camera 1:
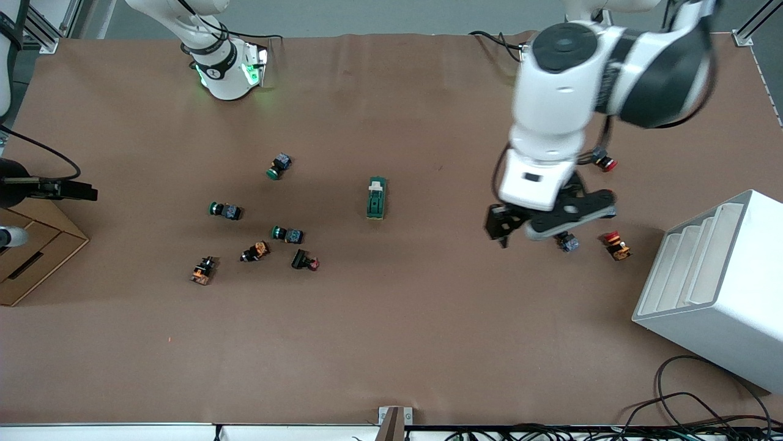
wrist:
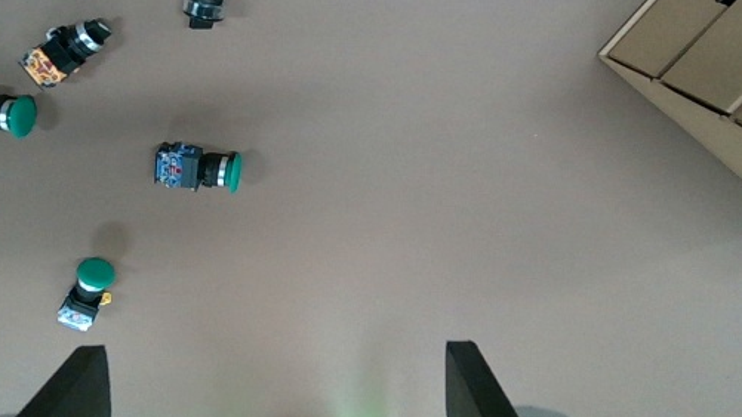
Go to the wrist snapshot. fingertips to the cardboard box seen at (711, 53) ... 41.0 centimetres
